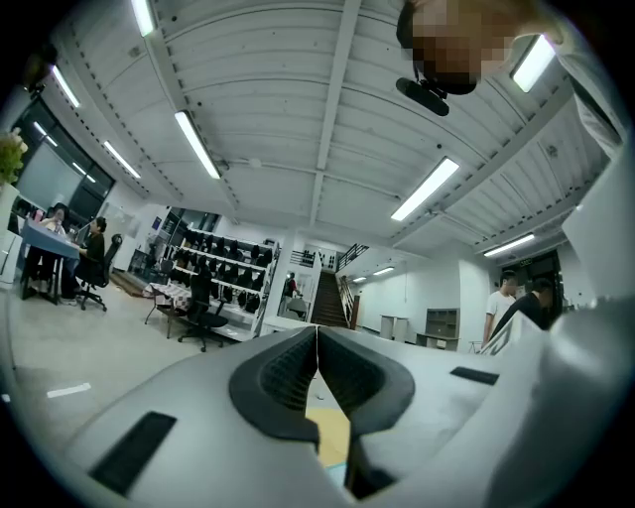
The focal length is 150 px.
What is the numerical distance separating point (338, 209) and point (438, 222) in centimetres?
201.0

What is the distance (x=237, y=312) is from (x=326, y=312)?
10.990 ft

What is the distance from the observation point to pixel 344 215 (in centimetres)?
308.6

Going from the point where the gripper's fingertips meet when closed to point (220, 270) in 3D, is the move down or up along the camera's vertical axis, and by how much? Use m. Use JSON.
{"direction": "down", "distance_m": 0.239}

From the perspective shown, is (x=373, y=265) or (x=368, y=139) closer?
(x=368, y=139)

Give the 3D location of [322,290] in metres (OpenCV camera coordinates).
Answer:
(0.250, 1.306, 5.365)

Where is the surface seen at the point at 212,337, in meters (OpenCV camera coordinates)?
(-1.783, 1.445, 2.098)

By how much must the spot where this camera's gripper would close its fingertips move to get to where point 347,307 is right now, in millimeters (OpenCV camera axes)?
(1130, 1845, 5058)

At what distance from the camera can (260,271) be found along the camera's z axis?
2569 millimetres

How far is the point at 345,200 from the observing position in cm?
265.6

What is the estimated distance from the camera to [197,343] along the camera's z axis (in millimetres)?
1700

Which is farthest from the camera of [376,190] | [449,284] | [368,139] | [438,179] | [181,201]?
[181,201]

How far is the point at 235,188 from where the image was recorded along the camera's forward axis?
282.9 cm

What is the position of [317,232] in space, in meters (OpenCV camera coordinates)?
(0.045, -0.513, 3.500)

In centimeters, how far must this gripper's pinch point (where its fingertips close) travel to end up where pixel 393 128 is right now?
206.3

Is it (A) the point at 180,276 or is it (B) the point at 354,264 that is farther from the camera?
(B) the point at 354,264

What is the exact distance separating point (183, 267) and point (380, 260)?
5.290m

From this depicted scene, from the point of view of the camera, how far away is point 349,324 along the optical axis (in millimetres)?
4876

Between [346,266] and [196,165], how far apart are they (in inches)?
200.12

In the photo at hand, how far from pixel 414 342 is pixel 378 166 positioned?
4.102 meters

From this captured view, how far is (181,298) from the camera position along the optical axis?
170.0 cm

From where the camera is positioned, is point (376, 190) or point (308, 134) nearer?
point (308, 134)

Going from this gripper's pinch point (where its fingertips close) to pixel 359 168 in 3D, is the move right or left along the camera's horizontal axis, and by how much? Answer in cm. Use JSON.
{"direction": "right", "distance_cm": 61.4}

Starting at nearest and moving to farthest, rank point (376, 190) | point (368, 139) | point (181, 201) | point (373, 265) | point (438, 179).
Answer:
point (438, 179), point (368, 139), point (376, 190), point (181, 201), point (373, 265)

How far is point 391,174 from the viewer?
6.160ft

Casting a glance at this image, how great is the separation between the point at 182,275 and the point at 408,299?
552.1 cm

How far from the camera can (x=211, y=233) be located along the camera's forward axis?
103.94 inches
